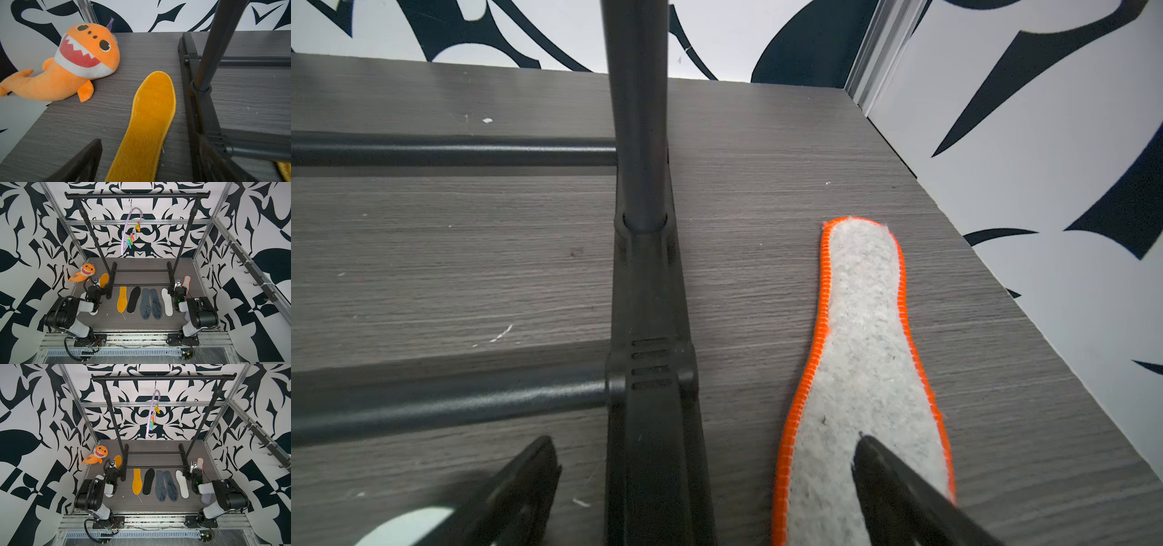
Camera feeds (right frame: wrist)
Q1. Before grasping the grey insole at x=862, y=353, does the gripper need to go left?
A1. no

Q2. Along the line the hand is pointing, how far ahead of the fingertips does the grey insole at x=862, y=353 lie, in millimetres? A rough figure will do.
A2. roughly 69 millimeters

